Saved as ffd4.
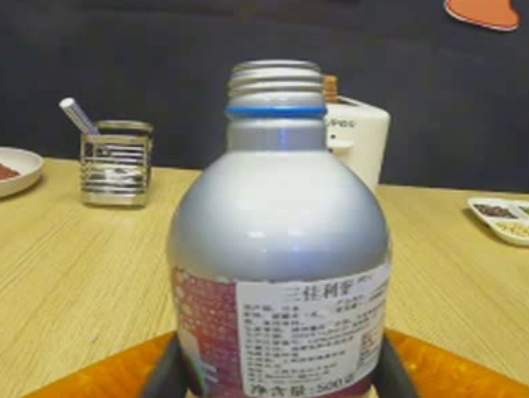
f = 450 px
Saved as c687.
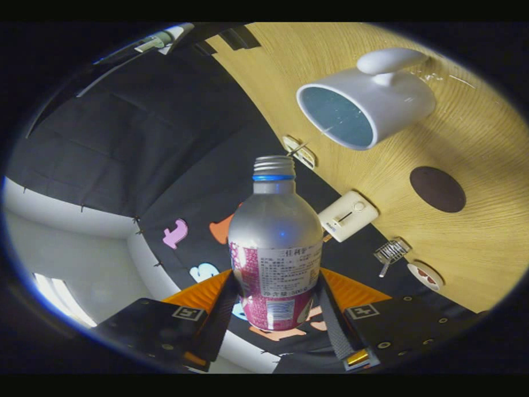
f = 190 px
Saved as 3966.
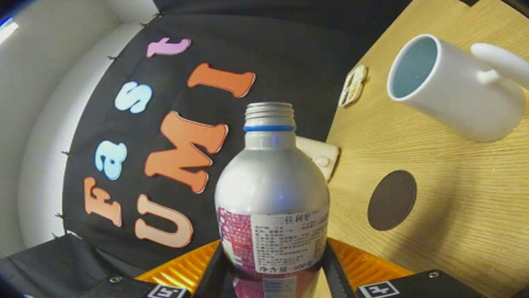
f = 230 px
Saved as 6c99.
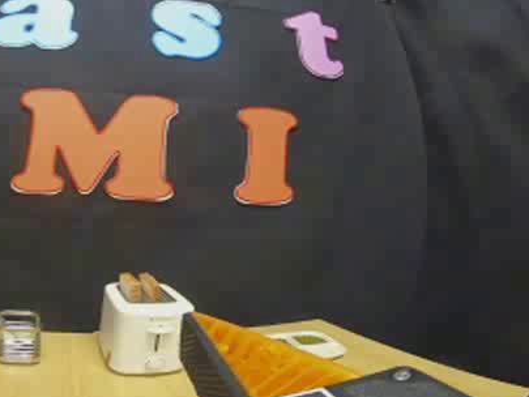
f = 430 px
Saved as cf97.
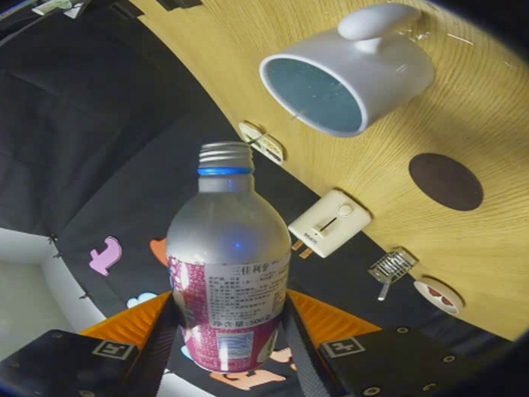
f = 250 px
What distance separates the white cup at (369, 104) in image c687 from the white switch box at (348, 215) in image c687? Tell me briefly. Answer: I'd say 42.5 cm.
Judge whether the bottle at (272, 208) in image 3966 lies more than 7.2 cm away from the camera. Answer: yes
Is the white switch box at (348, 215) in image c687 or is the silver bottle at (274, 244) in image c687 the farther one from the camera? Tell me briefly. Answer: That would be the white switch box.
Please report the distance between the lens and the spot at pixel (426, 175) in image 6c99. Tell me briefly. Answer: Somewhere near 130.3 cm.
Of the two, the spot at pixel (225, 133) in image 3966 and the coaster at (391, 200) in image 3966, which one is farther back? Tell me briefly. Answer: It's the spot at pixel (225, 133) in image 3966.
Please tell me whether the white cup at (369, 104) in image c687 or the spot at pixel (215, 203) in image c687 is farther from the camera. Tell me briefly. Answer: The spot at pixel (215, 203) in image c687 is the more distant one.
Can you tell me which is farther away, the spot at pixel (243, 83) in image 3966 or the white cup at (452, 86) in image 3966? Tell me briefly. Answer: the spot at pixel (243, 83) in image 3966
